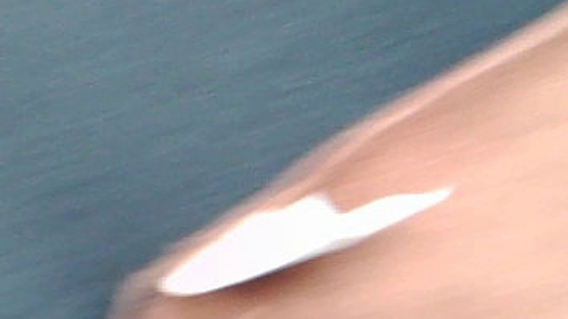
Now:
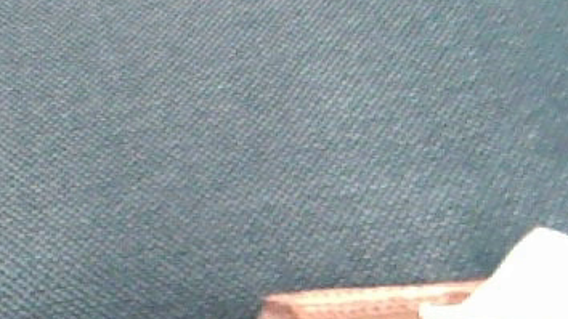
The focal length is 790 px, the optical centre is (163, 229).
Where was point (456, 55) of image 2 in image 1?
out of view
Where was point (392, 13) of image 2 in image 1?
out of view
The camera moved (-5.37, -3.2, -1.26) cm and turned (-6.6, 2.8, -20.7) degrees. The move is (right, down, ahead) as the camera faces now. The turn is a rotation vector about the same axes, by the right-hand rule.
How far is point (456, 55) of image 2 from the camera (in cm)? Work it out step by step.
Match in image 1: out of view, so can't triangulate
Estimated depth ≈ 21.7 cm
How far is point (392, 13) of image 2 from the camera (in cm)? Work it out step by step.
Match in image 1: out of view, so can't triangulate
Estimated depth ≈ 22.6 cm
